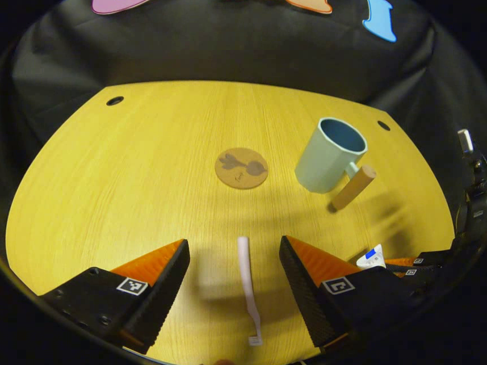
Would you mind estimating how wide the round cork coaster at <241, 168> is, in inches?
around 3.2 inches
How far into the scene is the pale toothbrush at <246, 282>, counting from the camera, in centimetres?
around 15.9 centimetres
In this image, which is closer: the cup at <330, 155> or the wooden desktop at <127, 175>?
the cup
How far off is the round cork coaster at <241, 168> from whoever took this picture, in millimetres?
around 273 millimetres
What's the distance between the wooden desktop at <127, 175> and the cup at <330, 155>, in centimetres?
around 28.8 centimetres
